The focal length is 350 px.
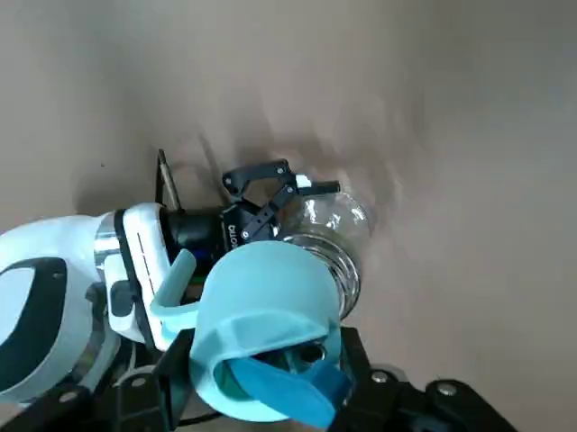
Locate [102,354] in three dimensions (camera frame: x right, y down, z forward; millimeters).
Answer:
(-168, 123, 311)

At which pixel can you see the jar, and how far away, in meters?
[330,237], 0.321 meters

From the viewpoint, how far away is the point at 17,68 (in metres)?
0.394

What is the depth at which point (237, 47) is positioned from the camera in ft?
1.102

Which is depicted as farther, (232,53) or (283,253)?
(232,53)

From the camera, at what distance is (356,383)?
105 mm

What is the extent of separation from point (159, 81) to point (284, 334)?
0.330m

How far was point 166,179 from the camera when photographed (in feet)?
1.079

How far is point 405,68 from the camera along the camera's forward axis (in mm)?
310

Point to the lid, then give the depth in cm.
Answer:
[261, 316], 12.3 cm

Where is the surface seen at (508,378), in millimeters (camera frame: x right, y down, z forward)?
(229, 169, 363)

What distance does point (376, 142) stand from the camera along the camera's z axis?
0.331 metres

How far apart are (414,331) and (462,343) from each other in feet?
0.162

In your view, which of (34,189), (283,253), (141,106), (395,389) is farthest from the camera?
(34,189)

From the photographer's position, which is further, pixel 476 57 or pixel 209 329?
pixel 476 57

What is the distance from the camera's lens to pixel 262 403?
12.9 cm

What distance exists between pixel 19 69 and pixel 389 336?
1.679ft

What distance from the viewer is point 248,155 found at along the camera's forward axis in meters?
0.360

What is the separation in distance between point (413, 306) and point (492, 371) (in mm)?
109
